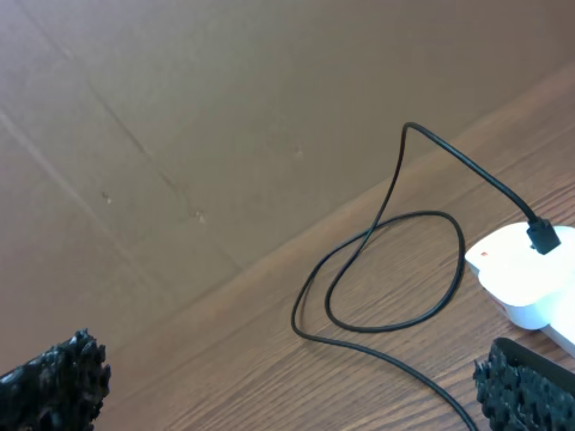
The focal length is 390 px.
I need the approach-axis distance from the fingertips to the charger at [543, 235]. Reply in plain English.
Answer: Around 5.5 inches forward.
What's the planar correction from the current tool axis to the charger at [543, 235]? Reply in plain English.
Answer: It's 5.9 inches to the right and 1.6 inches down in the gripper's frame.
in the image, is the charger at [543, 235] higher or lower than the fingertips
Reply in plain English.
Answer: The charger at [543, 235] is higher in the image.
